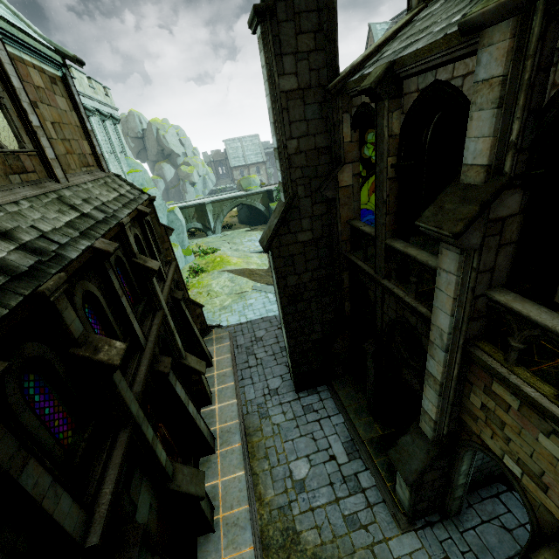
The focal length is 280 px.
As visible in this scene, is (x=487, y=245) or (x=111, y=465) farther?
(x=111, y=465)

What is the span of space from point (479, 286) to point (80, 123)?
14.6m

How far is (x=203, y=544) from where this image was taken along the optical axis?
8656mm

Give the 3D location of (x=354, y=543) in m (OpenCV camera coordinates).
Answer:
(2.24, 7.91, 8.37)

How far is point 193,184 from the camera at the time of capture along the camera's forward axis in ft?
209

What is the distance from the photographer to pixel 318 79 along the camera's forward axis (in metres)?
8.28

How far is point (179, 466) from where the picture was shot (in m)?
8.15

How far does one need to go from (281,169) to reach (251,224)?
32.9 metres

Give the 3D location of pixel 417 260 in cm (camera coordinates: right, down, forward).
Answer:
(335, -45, 676)

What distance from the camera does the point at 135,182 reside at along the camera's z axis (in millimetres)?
24922

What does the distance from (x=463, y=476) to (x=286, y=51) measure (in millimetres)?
12658

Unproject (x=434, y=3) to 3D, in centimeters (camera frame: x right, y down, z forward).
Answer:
(419, -748, 756)

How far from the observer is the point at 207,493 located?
32.6ft

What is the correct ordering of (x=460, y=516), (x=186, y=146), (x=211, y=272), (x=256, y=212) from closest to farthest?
(x=460, y=516) < (x=211, y=272) < (x=256, y=212) < (x=186, y=146)

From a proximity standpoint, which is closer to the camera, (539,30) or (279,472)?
(539,30)

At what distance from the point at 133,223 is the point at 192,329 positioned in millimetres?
5950

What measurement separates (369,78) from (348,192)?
3711 millimetres

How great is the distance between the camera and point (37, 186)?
745cm

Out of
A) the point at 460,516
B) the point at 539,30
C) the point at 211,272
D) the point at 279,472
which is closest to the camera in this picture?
the point at 539,30

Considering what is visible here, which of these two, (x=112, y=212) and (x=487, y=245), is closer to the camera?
(x=487, y=245)

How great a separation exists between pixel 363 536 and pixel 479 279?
28.3ft

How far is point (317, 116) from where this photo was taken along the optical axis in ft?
28.5

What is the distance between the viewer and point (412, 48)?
18.6 ft
